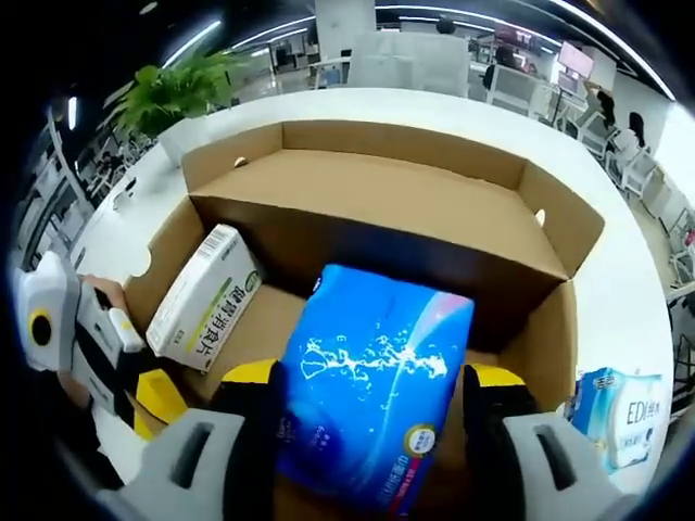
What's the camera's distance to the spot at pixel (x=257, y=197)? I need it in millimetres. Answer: 151
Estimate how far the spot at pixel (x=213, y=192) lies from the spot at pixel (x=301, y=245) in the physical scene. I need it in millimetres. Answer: 99
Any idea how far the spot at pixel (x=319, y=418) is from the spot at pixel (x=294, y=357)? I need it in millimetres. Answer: 34
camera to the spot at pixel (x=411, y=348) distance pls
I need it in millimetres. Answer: 103
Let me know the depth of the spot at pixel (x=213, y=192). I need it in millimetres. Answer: 163
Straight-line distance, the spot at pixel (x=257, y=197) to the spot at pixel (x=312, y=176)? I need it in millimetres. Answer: 53
